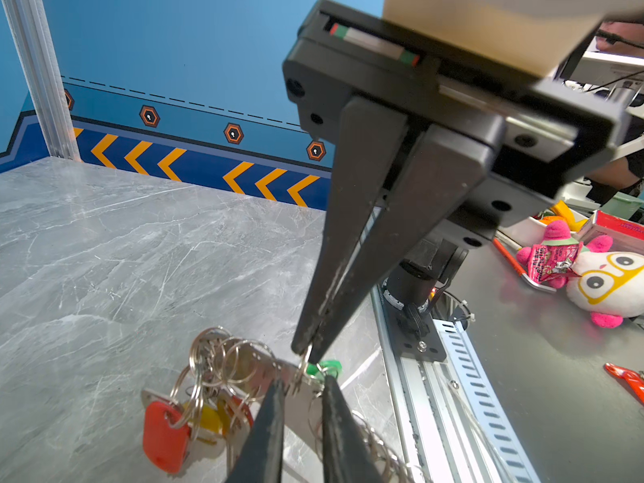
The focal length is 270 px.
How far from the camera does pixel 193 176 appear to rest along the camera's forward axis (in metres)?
0.666

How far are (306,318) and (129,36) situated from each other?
71.5 centimetres

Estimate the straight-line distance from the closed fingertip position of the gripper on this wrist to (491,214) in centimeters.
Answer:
10.0

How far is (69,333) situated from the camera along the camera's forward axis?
27.4 cm

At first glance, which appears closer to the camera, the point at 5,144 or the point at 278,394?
the point at 278,394

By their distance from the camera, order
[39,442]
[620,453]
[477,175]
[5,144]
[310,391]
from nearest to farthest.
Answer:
[477,175] → [310,391] → [39,442] → [620,453] → [5,144]

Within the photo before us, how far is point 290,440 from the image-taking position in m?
0.251

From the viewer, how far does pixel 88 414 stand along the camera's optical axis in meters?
0.225

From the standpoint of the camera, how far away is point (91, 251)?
373 millimetres

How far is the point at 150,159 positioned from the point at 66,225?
11.69 inches

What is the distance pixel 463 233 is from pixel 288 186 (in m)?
0.589

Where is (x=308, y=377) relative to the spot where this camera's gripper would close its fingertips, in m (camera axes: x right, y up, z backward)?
(0.002, 0.003, -0.005)

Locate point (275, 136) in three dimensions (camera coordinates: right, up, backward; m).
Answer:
(-0.113, 0.230, -0.621)

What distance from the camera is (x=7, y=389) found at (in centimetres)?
22.3

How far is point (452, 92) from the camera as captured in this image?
87 mm

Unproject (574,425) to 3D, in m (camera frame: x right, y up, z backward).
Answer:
(0.294, -0.201, -0.342)

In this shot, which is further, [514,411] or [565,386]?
[565,386]

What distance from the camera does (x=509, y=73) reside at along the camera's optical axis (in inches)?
3.27

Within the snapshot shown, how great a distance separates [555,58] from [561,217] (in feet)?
2.794

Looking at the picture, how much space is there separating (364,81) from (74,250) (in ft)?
1.538

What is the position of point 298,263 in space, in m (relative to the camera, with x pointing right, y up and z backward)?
(-0.042, -0.035, -0.458)

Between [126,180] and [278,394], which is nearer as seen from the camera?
[278,394]

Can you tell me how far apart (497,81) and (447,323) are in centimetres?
40.1

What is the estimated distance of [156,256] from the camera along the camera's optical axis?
39.5 cm

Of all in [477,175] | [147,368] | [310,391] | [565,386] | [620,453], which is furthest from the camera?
[565,386]

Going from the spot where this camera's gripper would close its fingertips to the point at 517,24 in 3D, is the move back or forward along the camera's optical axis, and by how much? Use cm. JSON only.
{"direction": "back", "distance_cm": 2.2}

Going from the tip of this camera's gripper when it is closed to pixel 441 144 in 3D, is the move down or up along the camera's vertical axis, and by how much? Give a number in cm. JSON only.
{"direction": "up", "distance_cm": 7.5}
